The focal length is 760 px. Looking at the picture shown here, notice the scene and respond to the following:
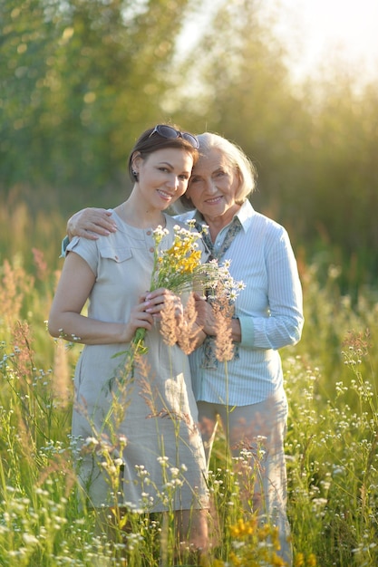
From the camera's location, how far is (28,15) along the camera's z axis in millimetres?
8383

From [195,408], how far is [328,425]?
91cm

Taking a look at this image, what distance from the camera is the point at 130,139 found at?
16.0 m

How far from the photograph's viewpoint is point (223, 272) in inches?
123

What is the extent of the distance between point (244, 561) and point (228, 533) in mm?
492

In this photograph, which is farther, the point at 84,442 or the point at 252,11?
the point at 252,11

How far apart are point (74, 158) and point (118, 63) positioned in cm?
224

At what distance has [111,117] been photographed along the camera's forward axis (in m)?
15.0

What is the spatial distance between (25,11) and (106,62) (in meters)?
6.98

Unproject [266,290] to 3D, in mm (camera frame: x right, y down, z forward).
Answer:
(367, 32, 3633)

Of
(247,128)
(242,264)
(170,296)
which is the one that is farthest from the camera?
(247,128)

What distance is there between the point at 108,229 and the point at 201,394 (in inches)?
35.7

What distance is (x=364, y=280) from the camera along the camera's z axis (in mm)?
10008

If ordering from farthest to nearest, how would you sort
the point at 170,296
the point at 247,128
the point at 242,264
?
the point at 247,128
the point at 242,264
the point at 170,296

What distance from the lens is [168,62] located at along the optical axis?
1572 centimetres

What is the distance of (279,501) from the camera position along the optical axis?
334cm

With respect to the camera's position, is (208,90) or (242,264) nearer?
(242,264)

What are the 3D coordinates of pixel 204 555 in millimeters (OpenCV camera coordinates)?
(53, 932, 2611)

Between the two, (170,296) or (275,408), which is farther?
(275,408)

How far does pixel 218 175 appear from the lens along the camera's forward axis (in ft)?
11.9

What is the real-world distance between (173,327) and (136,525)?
0.75 m

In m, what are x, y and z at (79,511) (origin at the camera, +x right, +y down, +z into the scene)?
(-0.45, 0.93, 3.13)

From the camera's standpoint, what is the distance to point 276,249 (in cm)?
356
